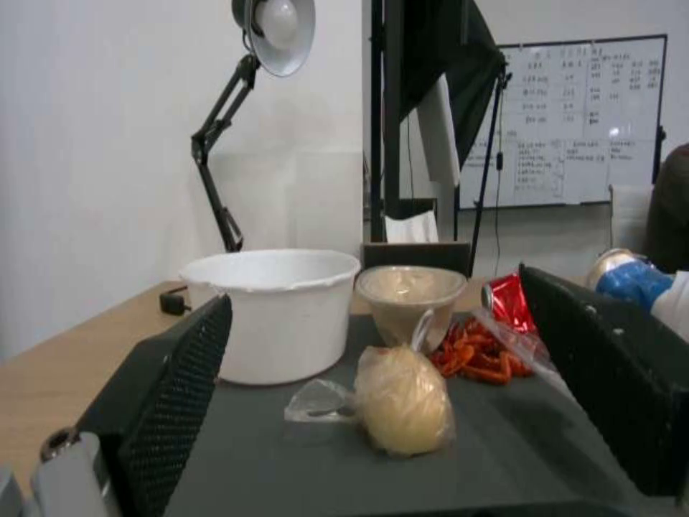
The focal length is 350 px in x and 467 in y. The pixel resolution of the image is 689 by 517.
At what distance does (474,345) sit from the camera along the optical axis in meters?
0.427

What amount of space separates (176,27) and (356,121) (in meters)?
0.424

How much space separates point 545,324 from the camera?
0.104 meters

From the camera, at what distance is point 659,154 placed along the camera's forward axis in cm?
250.6

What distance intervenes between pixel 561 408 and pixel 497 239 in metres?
2.768

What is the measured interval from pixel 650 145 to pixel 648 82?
0.330m

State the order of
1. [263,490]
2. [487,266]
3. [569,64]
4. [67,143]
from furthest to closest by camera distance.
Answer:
[487,266]
[569,64]
[67,143]
[263,490]

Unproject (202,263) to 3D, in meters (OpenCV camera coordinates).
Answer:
(-0.193, 0.000, 0.469)

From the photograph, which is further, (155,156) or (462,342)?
(155,156)

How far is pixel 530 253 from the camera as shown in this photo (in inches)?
114.12

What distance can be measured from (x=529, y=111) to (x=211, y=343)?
2.858m

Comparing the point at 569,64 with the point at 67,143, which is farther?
the point at 569,64

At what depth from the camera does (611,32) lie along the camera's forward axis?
7.934 ft

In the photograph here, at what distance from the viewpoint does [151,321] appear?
23.34 inches

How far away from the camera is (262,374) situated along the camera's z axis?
0.370 metres

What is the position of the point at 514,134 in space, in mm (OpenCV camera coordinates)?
(1224, -696, 2503)

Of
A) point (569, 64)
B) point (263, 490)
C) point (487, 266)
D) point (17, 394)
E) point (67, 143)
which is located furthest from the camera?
point (487, 266)

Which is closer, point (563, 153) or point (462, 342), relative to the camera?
point (462, 342)

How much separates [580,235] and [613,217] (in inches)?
42.48

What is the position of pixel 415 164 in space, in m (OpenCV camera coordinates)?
(0.540, -0.568, 2.670)

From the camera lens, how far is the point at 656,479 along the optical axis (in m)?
0.069

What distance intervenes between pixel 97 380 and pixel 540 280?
47.5 cm

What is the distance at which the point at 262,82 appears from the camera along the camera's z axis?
77.2cm
